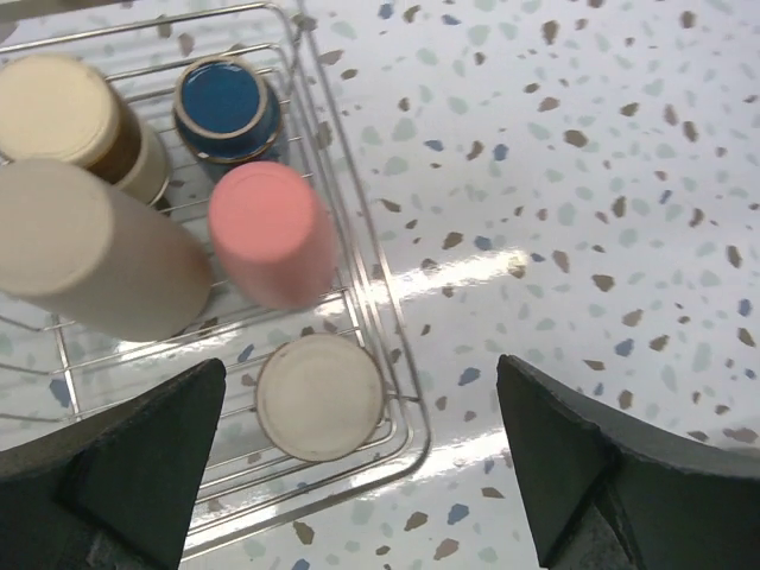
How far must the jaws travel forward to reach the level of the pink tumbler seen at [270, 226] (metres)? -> 0.093 metres along the approach axis.
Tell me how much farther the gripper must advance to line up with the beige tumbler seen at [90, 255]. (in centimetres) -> About 5.8 centimetres along the axis.
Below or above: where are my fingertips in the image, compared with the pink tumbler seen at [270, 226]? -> The fingertips appear below the pink tumbler seen at [270, 226] in the image.
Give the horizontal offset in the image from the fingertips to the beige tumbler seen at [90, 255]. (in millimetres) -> 115 millimetres left, approximately.
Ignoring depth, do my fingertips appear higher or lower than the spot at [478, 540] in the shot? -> The fingertips are higher in the shot.
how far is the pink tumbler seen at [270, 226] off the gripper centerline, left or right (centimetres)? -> For the pink tumbler seen at [270, 226]: 4.8 centimetres left.
